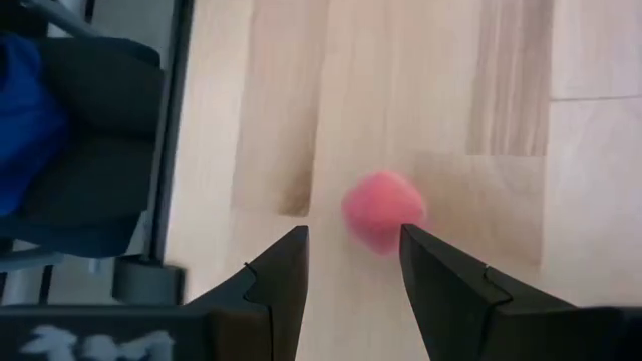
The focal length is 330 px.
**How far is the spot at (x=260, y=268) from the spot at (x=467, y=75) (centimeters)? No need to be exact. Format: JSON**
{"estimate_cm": 11}

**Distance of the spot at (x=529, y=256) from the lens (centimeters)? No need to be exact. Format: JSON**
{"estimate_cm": 12}

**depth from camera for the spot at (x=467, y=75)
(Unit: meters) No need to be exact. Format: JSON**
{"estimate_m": 0.13}

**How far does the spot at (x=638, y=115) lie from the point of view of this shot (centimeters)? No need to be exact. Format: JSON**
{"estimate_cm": 11}

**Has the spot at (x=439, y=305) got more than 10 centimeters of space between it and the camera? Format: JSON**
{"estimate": false}

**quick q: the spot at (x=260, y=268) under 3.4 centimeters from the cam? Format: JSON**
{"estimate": false}

